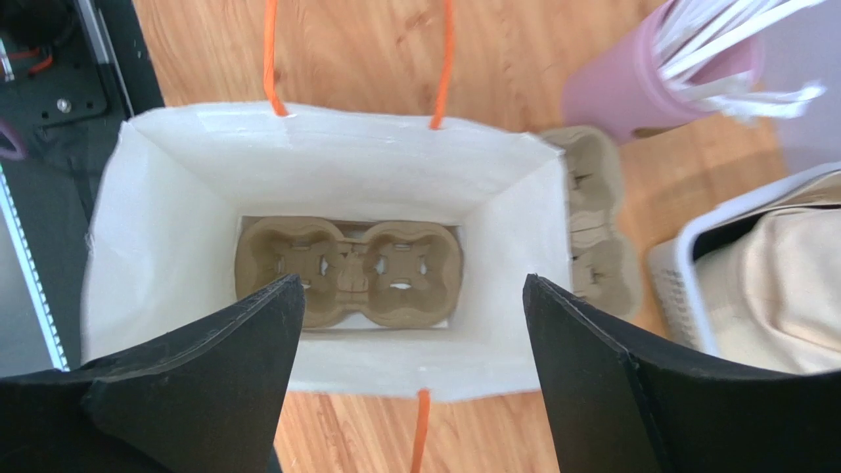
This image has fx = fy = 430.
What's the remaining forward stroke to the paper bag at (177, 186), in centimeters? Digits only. 9.0
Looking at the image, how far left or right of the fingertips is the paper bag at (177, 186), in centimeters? left 13.4
